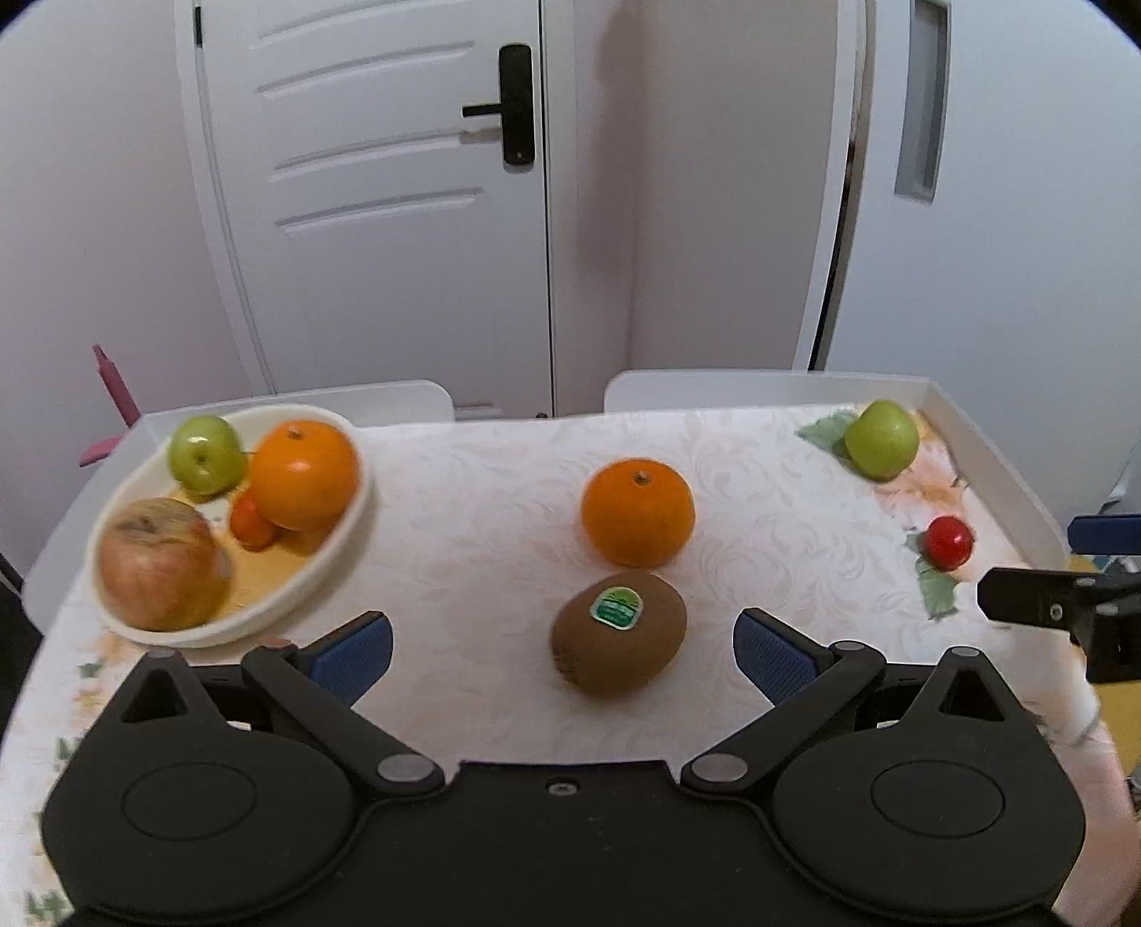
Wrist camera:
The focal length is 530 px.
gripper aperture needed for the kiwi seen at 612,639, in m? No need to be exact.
0.06 m
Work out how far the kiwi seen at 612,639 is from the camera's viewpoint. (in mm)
200 mm
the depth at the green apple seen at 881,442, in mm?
299 mm
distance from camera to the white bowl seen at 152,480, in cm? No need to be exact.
29 cm
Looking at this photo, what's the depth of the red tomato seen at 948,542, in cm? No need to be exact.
25 cm
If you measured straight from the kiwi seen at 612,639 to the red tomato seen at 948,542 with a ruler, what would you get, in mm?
214 mm
